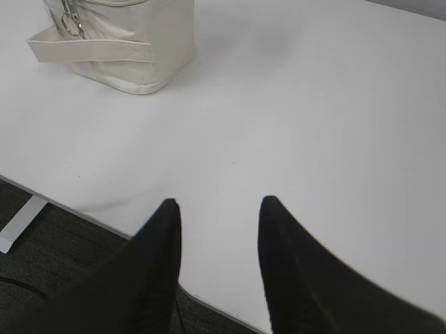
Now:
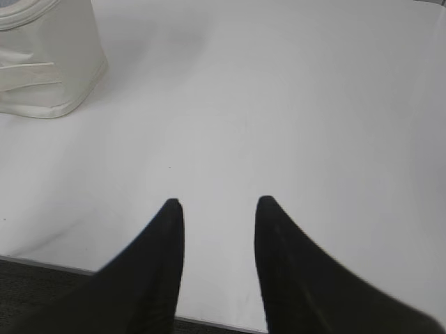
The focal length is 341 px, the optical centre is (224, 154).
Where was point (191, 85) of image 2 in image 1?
[270, 87]
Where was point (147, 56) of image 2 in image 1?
[233, 52]
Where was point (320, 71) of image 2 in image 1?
[409, 98]
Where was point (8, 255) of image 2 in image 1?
[75, 208]
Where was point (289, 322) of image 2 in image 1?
on the gripper
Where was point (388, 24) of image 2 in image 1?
out of view
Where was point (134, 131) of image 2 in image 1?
[206, 121]
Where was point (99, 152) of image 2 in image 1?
[171, 134]
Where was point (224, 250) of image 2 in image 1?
hidden
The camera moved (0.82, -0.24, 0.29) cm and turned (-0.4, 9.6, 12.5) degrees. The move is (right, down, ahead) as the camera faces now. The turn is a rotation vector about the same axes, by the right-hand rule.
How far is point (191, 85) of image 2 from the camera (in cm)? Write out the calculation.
Same point in image 1: (270, 87)
Lens distortion: small
Without the rotation = (270, 87) rotated by (0.4, -9.6, -12.5) degrees = (197, 83)
Parallax in x = 197 - 191 = 6 px, too small to triangulate
Depth ≈ 48.4 cm
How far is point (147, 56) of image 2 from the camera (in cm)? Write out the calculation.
Same point in image 1: (233, 52)
Lens distortion: small
Without the rotation = (233, 52) rotated by (0.4, -9.6, -12.5) degrees = (153, 55)
Parallax in x = 153 - 147 = 6 px, too small to triangulate
Depth ≈ 52.0 cm
